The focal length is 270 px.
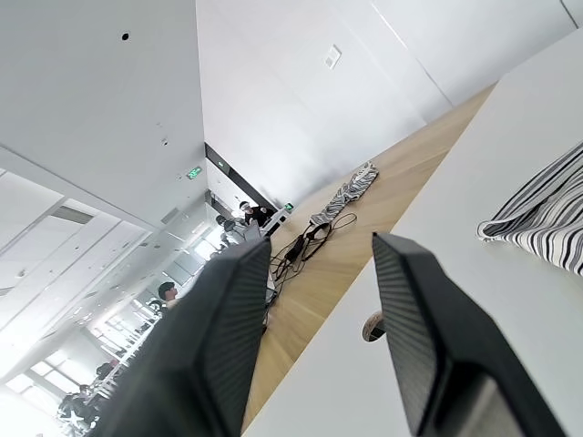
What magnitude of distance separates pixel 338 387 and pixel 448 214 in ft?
1.028

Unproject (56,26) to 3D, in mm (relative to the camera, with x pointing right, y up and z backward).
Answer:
(-1078, 902, -1173)

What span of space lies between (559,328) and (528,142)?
0.347 metres

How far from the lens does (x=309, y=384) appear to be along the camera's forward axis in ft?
1.297

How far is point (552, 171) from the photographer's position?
0.331 meters

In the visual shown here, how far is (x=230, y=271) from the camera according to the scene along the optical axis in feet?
0.238

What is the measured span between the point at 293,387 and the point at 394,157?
858 millimetres

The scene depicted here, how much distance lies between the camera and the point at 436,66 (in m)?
0.987

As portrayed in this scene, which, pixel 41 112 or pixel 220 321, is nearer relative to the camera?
pixel 220 321

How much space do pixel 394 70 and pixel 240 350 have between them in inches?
50.10

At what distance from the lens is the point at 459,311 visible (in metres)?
0.061

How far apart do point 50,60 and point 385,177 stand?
1632 mm

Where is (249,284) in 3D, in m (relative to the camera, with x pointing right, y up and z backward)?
(-0.015, -0.015, -0.080)

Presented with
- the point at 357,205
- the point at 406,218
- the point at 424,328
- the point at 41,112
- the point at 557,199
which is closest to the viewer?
the point at 424,328

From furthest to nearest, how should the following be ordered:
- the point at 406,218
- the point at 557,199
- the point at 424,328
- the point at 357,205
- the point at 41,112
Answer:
1. the point at 41,112
2. the point at 357,205
3. the point at 406,218
4. the point at 557,199
5. the point at 424,328

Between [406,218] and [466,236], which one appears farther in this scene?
[406,218]

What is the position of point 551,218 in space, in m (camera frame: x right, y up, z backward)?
(0.260, 0.016, -0.287)

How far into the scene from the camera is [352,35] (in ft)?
3.617

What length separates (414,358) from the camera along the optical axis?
0.065 meters

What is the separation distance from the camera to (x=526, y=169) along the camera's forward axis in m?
0.388

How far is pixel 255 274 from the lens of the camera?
85 millimetres

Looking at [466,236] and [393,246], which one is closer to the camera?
[393,246]

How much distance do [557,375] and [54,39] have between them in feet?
6.271
